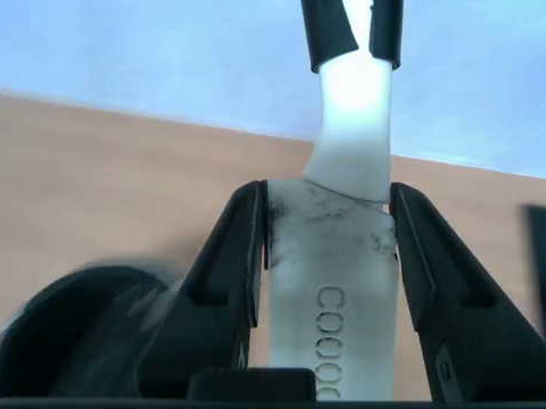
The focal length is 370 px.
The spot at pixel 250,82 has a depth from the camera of 26.0 in.
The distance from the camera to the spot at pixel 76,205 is 25.9 in.
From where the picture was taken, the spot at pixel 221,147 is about 29.0 in away.
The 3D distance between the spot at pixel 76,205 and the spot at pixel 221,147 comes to 10.7 in.
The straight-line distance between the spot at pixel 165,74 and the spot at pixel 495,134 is 23.3 in.
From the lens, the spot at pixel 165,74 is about 28.1 in away.
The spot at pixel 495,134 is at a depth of 22.3 in.
